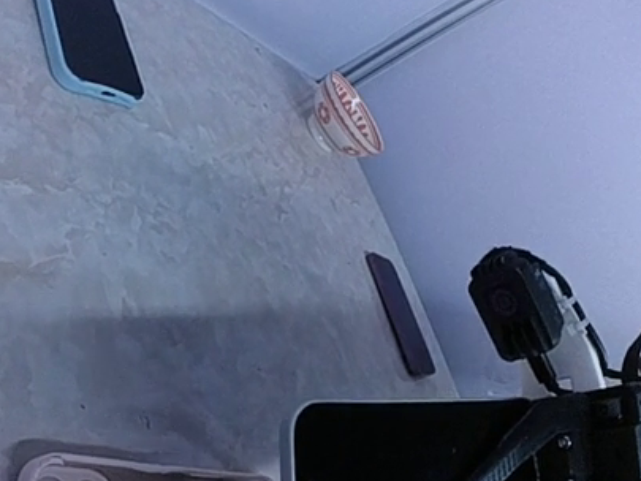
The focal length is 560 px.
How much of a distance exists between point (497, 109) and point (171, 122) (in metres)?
0.56

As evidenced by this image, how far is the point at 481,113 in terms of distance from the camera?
80.9cm

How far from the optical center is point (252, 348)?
34.4 centimetres

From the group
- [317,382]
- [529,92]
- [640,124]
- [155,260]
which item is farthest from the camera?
[529,92]

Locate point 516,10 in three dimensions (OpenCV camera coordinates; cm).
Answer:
(31.2, -35.9, 79.3)

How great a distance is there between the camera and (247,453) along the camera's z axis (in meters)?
0.29

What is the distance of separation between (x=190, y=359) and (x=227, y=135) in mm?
229

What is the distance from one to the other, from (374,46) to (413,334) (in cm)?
47.4

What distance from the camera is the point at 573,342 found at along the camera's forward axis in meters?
0.27

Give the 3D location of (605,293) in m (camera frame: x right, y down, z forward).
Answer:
(0.398, 0.069, 0.710)

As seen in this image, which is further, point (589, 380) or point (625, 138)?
point (625, 138)

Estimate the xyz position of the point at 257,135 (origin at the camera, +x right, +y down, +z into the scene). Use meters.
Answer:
(-0.058, -0.099, 0.517)

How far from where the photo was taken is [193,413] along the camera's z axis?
10.62 inches

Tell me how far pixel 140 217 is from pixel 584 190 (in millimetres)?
643

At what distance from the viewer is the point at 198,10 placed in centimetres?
54.9

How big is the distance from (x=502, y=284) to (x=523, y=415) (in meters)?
0.07

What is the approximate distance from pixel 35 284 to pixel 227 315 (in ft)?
0.45

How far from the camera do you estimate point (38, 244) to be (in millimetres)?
231

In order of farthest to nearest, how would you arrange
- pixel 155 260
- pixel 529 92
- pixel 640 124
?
pixel 529 92
pixel 640 124
pixel 155 260

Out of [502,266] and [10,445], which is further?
[502,266]

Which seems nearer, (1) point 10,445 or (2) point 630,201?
(1) point 10,445

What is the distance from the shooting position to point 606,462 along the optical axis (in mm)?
236

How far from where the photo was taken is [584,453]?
0.24 metres
